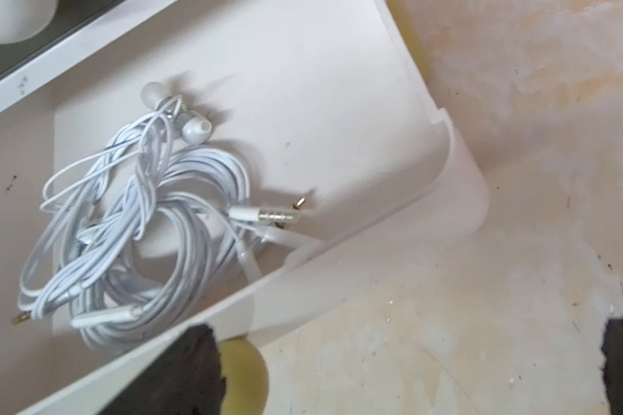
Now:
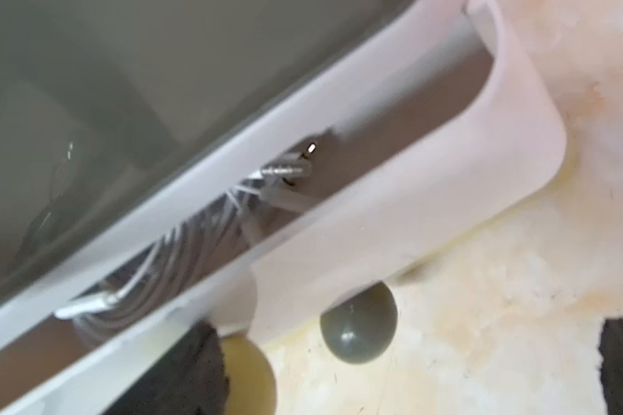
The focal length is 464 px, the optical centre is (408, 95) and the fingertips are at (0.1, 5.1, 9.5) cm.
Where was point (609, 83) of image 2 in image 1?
[455, 28]
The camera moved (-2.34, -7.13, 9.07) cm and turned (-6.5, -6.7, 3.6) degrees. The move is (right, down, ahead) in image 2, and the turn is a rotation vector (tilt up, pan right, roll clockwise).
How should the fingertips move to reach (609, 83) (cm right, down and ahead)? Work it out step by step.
In image 1: (455, 28)
Lens distortion: small
Corrected for the turn = (455, 28) rotated by (6.5, 6.7, -3.6) degrees = (506, -33)
Parallax in y = -33 - 83 = -116 px
Pixels from centre = -33 - 95 = -128 px
Depth = (focal length * move down - pixels from centre * move ahead) / parallax = (464 * (-7.13) - (-128) * 9.07) / (-116) = (-3308.32 - (-1160.96)) / (-116) = -2147.36 / (-116) = 18.5 cm
Right of the camera = (x - centre x) * depth / focal length = (609 - 408) * 18.5 / 464 = 8.0 cm
Down from the camera = (y - centre y) * depth / focal length = (83 - 95) * 18.5 / 464 = -0.5 cm
Offset = (right, down, depth) - fingertips = (8.0, -0.5, 18.5) - (0.1, 5.1, 9.5) = (7.9, -5.6, 9.0) cm
Between the fingers? no
